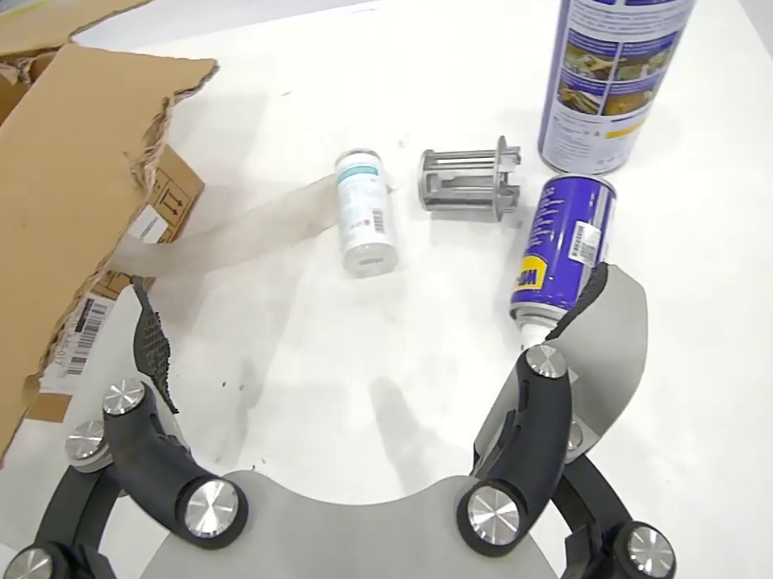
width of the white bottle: 4.0 cm.
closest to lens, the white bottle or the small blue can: The small blue can.
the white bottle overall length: 10.0 cm.
